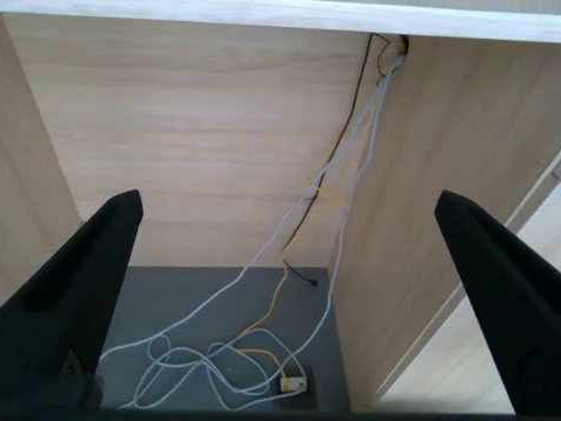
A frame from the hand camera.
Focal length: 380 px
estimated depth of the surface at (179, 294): 115.3 cm
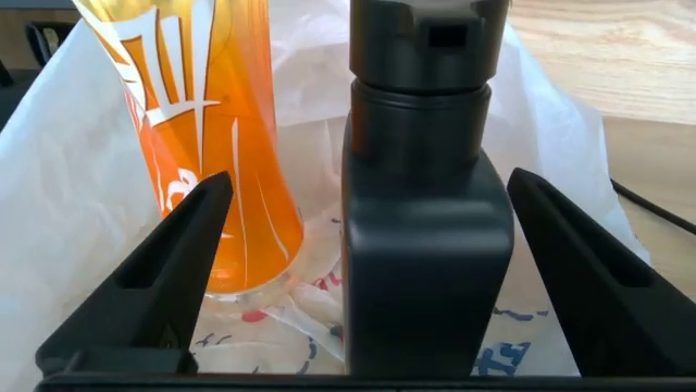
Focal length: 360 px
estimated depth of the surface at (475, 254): 6.7 cm
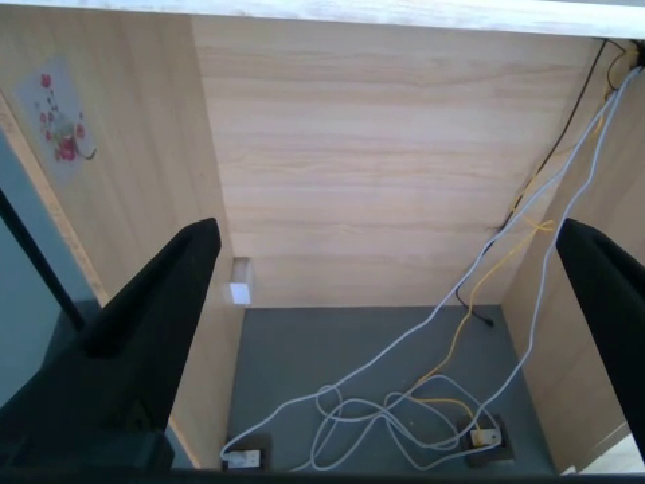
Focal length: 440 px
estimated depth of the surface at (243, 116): 82.6 cm
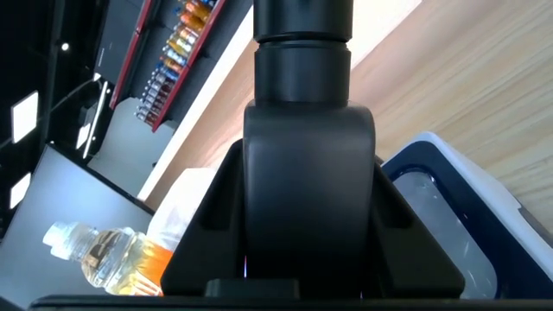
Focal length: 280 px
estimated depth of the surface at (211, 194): 9.2 cm
